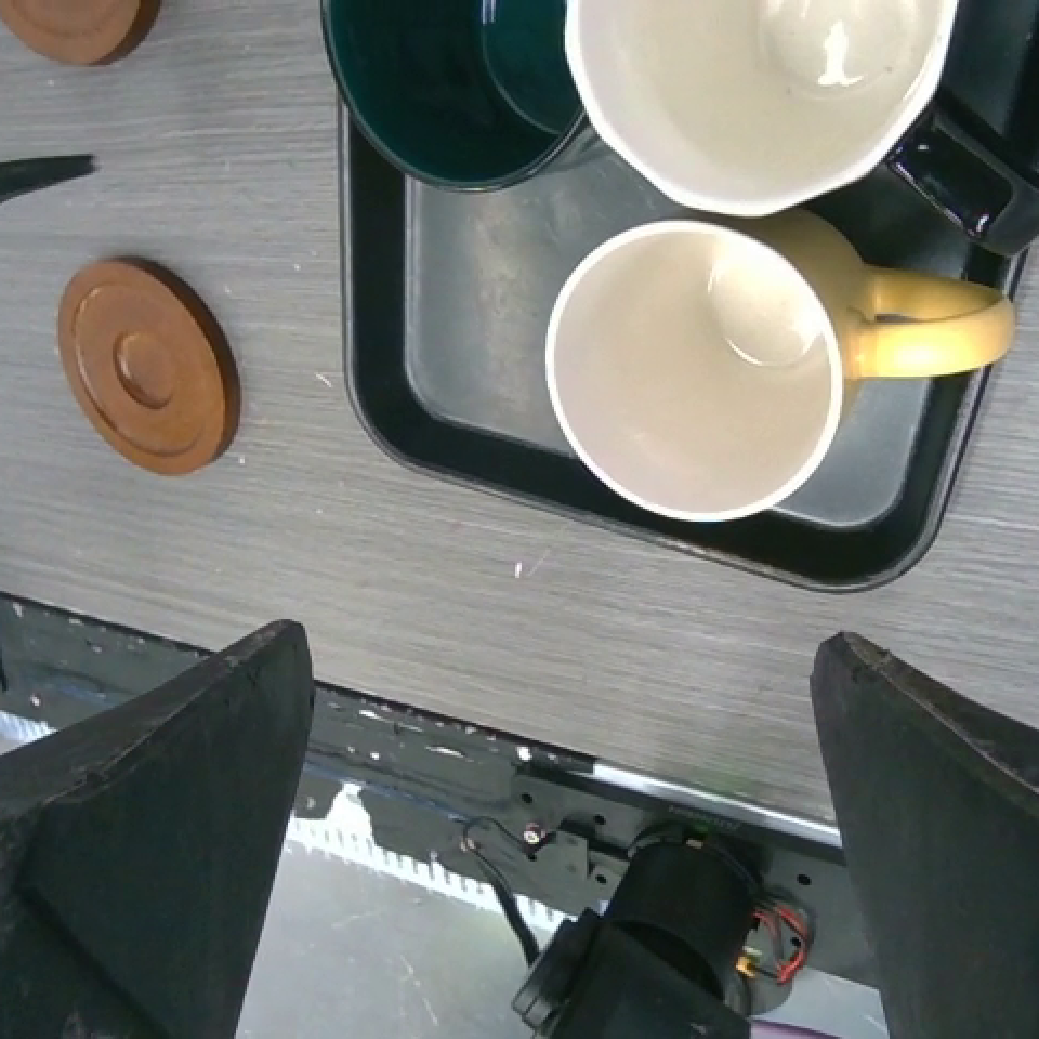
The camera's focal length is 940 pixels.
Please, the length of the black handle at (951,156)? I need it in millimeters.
36 millimeters end to end.
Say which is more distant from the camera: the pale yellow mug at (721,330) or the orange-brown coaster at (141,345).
The orange-brown coaster is further.
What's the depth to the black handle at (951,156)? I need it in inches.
7.9 inches, roughly.
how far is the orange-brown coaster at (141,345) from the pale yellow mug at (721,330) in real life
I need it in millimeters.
Estimated: 300 millimeters.
